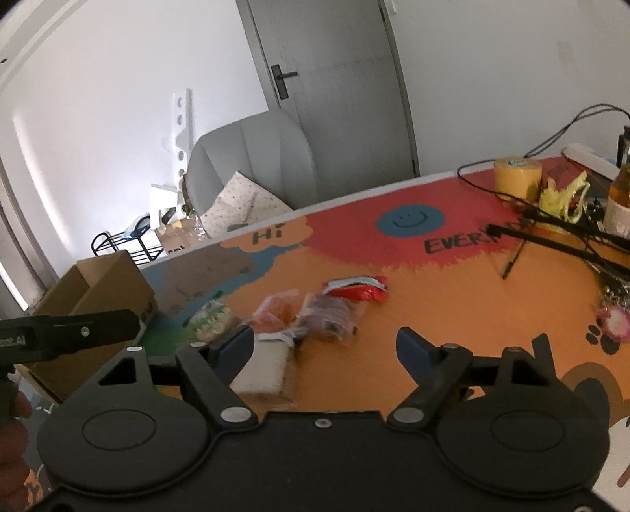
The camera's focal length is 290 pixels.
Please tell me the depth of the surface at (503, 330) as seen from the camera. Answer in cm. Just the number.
20.9

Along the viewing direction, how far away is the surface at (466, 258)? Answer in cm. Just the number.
29.5

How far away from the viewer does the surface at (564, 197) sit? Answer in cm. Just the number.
26.7

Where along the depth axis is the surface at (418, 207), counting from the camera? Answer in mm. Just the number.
415

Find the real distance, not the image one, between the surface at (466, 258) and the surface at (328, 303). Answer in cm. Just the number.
16.0

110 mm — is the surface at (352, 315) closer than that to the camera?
no

